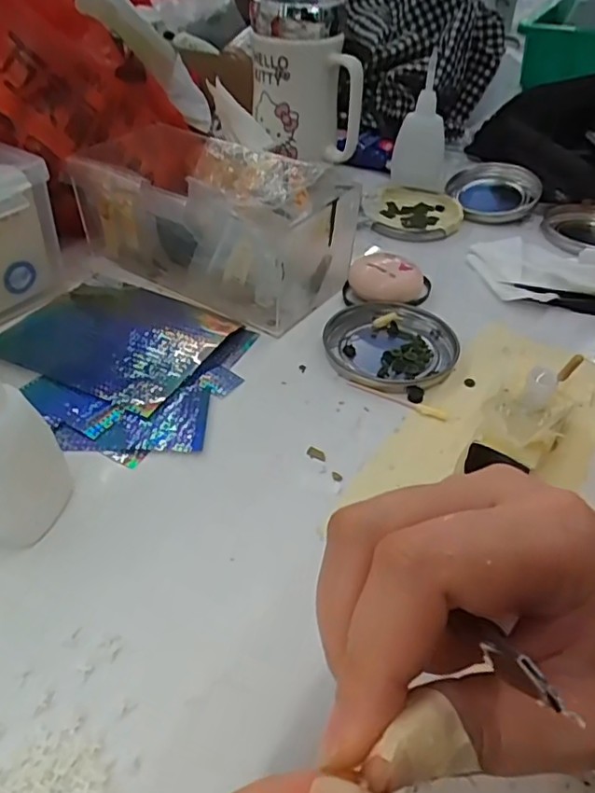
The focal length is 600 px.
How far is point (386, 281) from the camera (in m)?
0.392
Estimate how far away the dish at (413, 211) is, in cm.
49.7
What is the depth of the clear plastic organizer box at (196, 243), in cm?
41.2
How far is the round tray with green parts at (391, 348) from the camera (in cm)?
36.6
